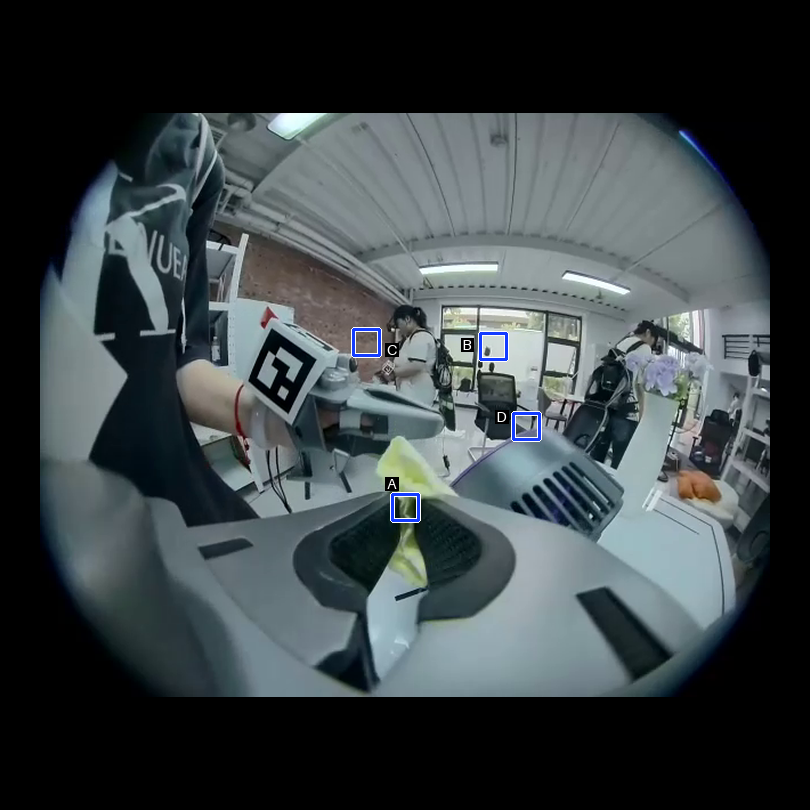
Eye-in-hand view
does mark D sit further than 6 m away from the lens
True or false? false
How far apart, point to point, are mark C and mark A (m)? 3.53 m
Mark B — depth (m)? 3.76 m
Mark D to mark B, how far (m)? 2.06 m
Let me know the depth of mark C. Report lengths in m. 3.26 m
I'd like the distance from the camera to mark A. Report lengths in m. 0.10 m
